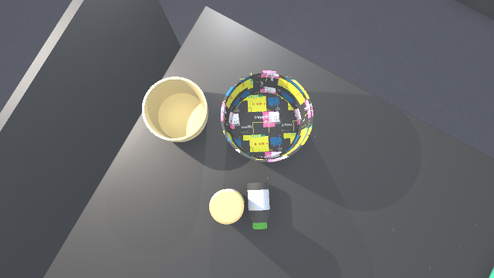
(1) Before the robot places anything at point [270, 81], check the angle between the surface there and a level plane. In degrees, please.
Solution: 84
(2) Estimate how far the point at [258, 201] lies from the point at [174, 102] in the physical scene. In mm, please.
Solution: 293
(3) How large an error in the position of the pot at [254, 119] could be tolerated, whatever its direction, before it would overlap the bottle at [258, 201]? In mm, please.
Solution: 45
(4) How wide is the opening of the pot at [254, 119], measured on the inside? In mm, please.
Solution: 173
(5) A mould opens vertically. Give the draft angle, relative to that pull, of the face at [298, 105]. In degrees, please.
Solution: 8
